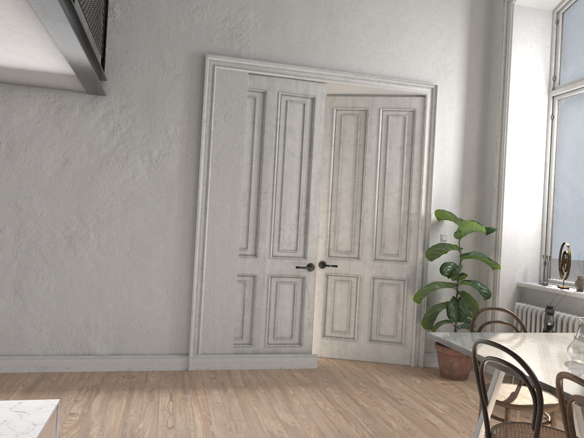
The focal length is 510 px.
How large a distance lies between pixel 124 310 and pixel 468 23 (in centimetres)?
453

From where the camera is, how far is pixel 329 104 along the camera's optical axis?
5.43 m

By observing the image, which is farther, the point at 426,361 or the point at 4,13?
the point at 426,361

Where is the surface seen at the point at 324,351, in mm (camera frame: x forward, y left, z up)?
(5394, -350, -1362)

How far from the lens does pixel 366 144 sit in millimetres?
5350

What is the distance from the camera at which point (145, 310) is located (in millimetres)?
4604

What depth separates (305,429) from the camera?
11.3ft

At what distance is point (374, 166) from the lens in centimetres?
534

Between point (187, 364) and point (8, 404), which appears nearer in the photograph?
point (8, 404)

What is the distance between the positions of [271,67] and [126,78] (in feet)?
4.40

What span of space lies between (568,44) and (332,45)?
2.34m

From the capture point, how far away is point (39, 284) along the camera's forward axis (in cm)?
439

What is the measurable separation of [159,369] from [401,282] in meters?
2.55

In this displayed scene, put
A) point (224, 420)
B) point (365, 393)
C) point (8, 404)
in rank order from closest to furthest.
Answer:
point (8, 404) < point (224, 420) < point (365, 393)

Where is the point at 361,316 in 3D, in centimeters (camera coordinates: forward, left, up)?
(534, -73, -99)

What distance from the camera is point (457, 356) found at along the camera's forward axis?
4749 mm

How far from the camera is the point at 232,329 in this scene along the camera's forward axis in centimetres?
479

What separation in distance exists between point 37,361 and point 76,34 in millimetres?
2769

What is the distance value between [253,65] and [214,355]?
2.76m

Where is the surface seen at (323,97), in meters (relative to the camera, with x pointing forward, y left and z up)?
(5.01, -0.31, 1.25)

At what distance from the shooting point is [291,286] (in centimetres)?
497

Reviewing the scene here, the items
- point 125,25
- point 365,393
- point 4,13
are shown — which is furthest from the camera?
point 125,25

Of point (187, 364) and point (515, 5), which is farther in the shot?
point (515, 5)
